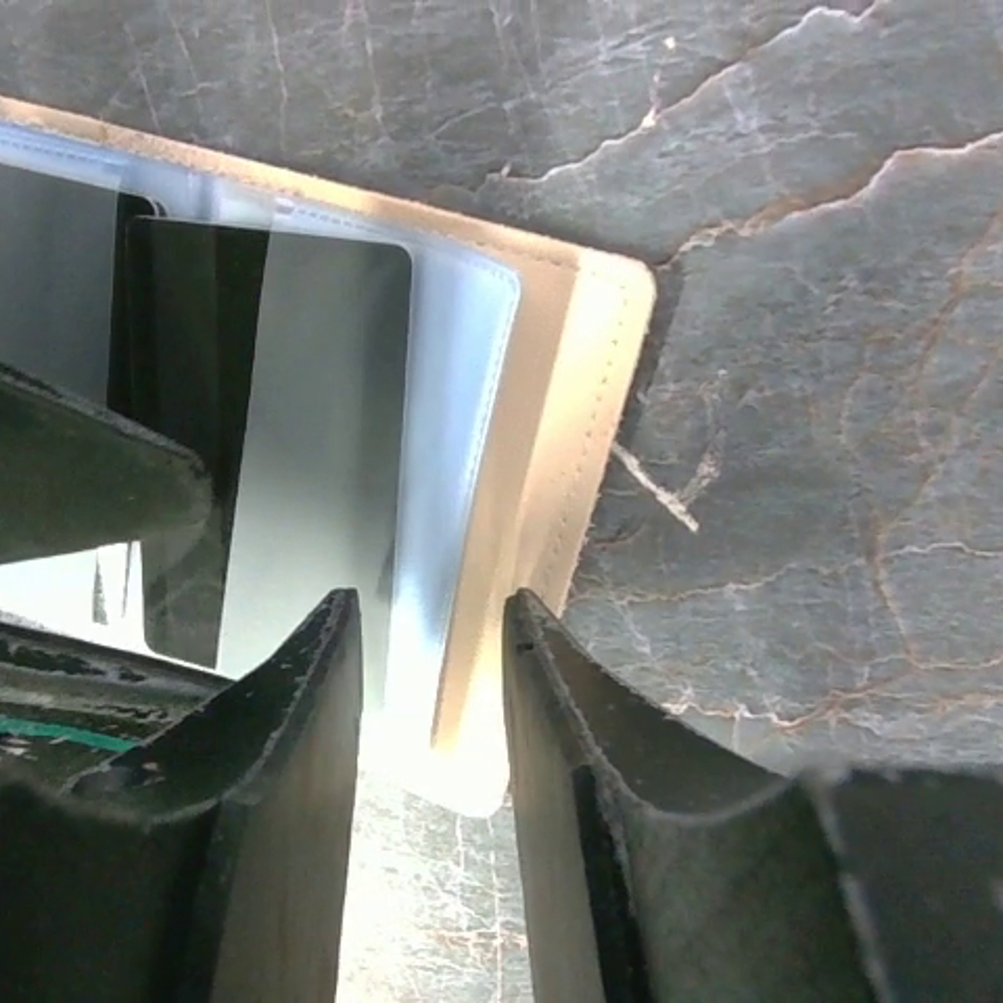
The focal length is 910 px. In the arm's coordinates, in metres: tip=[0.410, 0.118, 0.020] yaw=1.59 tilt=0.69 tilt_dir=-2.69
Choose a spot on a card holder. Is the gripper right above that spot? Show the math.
Card holder: pixel (527, 308)
Spot straight below the gripper: (454, 581)
Error right in the picture ≈ 0.013 m
Error up in the picture ≈ 0.048 m
Picture right, in the arm's axes = (cos(yaw), sin(yaw)) = (cos(1.59), sin(1.59)) = (-0.019, 1.000)
Picture up, in the arm's axes = (-sin(yaw), cos(yaw)) = (-1.000, -0.019)
Move = error right × picture right + error up × picture up = 0.013 × (-0.019, 1.000) + 0.048 × (-1.000, -0.019) = (-0.048, 0.012) m
Goal = tip + move = (0.410, 0.118) + (-0.048, 0.012) = (0.362, 0.130) m
Length of the move = √((-0.048)² + 0.012²) = 0.049 m
Lined up (within 0.02 m)? 0.049 ≥ 0.02, so no
